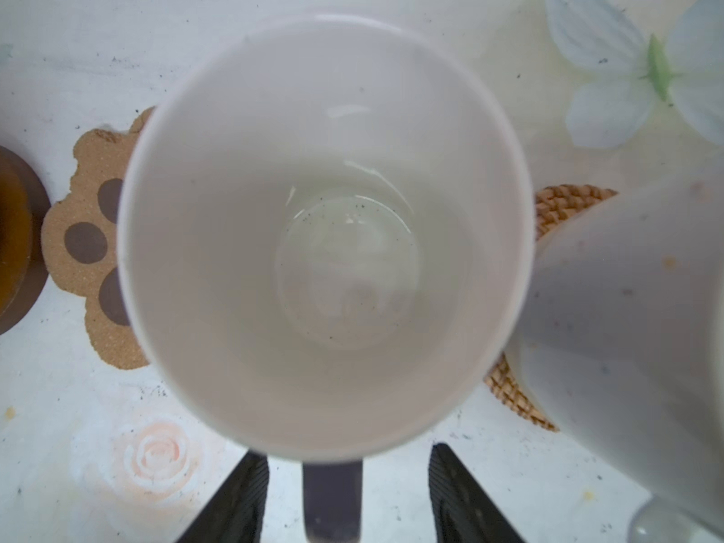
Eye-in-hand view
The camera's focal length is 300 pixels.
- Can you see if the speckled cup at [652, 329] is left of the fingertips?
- nope
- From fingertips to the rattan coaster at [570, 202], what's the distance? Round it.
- Around 15 centimetres, I'd say.
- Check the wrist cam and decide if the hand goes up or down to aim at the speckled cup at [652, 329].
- Head up to aim at the speckled cup at [652, 329].
